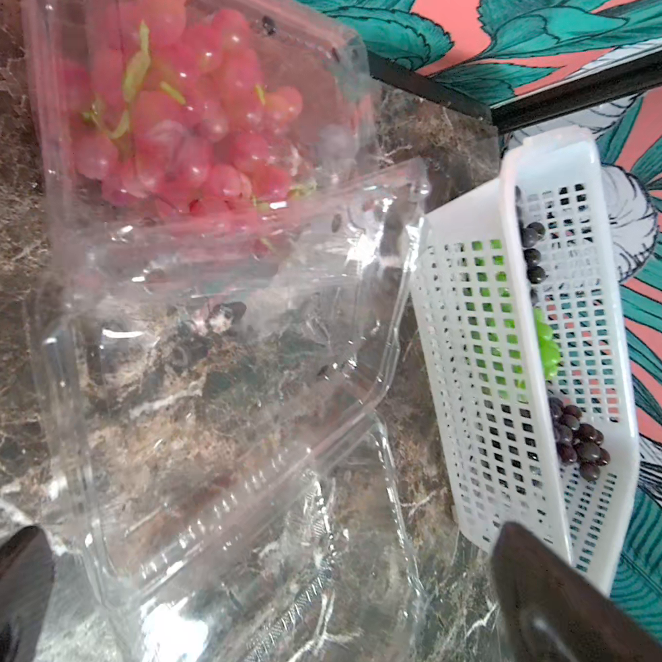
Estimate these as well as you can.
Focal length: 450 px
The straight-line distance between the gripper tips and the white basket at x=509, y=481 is 324 millimeters.
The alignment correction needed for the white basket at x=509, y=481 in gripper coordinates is 186 millimeters right and 190 millimeters down.
